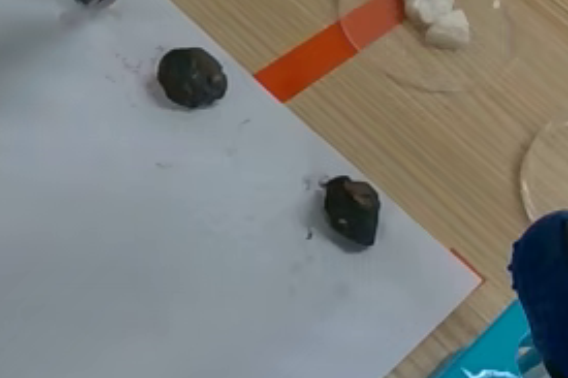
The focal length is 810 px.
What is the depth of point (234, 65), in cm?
36.6
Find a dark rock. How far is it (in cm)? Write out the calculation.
Position in the image: (193, 77)
Endpoints: (158, 78), (226, 78)
Span in the image = 226 - 158 = 68 px
Real span ≈ 2.9 cm
Distance from the camera = focal length × real span / span in the image = 810 × 2.9 / 68 = 34.5 cm
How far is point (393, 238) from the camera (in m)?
0.332
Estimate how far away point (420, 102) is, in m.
0.373
